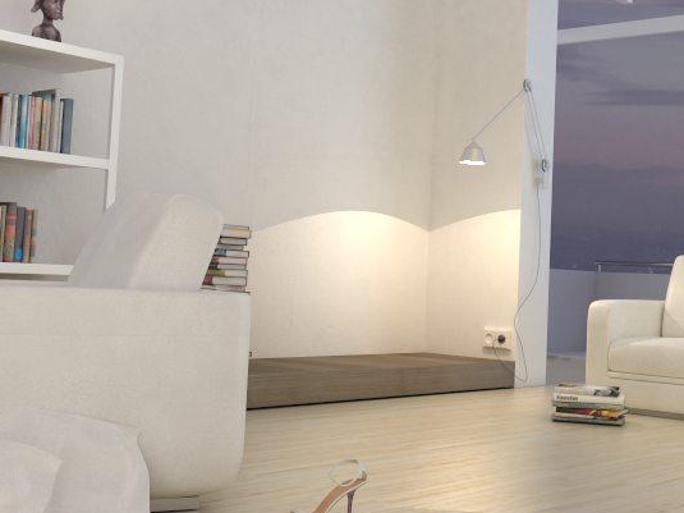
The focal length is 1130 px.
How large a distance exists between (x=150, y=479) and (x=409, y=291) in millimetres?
4455

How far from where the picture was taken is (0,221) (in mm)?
4681

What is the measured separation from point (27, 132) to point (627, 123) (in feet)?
31.9

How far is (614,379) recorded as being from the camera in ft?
19.1

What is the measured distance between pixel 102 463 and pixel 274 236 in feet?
12.0

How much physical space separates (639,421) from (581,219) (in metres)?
7.98

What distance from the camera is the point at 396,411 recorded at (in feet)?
18.0

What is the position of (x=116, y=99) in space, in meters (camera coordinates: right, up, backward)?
(-0.99, 0.69, -5.00)

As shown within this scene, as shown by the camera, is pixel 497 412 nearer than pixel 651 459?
No

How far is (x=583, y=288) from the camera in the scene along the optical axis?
414 inches

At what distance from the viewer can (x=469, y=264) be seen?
7157 mm

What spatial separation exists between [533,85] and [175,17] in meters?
2.38

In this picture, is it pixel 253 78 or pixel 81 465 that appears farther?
pixel 253 78

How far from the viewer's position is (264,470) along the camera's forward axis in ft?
12.3

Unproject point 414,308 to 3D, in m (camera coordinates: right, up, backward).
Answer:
(0.47, -0.33, -7.30)

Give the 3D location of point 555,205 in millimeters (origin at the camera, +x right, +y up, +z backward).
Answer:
(2515, 602, -13234)

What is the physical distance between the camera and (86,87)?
542 centimetres

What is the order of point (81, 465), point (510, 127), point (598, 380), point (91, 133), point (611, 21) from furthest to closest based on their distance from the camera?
point (611, 21)
point (510, 127)
point (598, 380)
point (91, 133)
point (81, 465)

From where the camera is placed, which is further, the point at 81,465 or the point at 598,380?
the point at 598,380

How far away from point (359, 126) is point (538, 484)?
3.59 meters

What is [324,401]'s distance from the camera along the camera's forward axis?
5654 mm

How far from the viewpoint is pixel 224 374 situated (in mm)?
2998

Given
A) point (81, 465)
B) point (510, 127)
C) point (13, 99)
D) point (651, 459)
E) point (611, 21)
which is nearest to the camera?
point (81, 465)
